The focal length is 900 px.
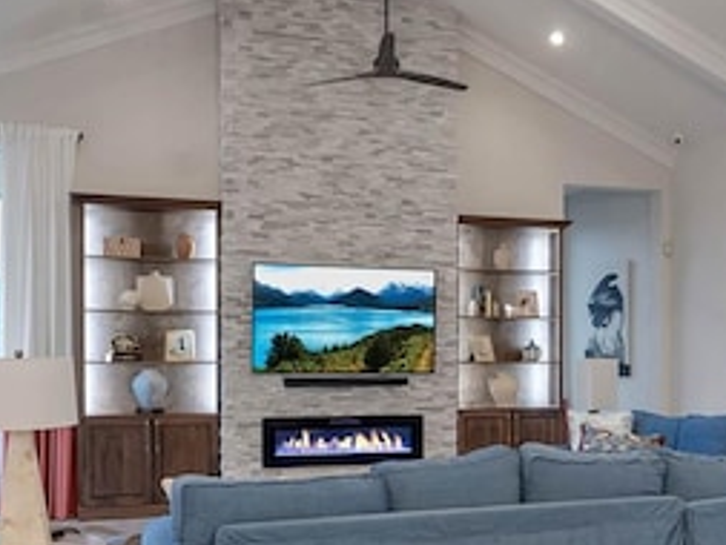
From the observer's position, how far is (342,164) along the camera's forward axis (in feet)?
26.7

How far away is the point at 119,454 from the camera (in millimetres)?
7309

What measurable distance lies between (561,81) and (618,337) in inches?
108

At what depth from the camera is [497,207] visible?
8.80 meters

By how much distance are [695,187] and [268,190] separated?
4.16 metres

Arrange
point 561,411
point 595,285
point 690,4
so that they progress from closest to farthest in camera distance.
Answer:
point 690,4 → point 561,411 → point 595,285

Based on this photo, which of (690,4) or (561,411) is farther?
(561,411)

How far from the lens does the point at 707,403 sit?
8404 mm

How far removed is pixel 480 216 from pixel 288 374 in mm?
2366

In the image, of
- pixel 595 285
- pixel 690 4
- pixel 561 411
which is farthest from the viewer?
pixel 595 285

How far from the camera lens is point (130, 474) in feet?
24.0

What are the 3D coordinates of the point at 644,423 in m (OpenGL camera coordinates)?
(2.12, -1.14, -6.61)

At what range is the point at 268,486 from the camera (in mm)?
3062

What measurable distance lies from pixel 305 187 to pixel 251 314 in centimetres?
121

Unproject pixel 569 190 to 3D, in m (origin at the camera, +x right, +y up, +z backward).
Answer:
(2.15, 0.81, -9.46)

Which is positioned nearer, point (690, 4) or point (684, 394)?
point (690, 4)

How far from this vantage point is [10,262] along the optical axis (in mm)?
7305

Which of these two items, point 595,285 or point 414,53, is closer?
point 414,53

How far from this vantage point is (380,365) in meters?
7.97

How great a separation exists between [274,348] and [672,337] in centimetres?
411

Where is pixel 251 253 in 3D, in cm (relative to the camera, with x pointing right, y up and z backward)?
(-94, 13, -781)

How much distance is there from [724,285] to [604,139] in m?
1.91

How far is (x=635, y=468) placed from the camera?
342 cm
